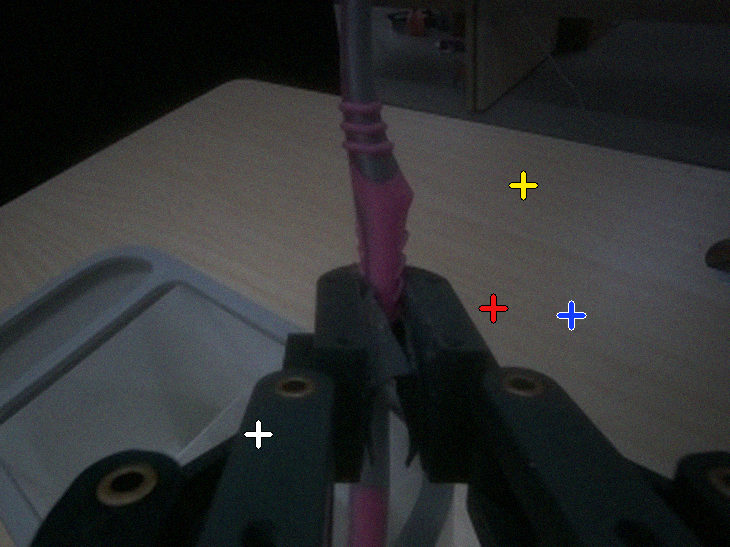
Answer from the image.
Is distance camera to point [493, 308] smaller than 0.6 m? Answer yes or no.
yes
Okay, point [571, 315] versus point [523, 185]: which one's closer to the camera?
point [571, 315]
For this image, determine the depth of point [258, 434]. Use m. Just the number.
0.061
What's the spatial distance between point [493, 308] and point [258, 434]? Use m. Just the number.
0.231
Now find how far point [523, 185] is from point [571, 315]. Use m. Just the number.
0.121
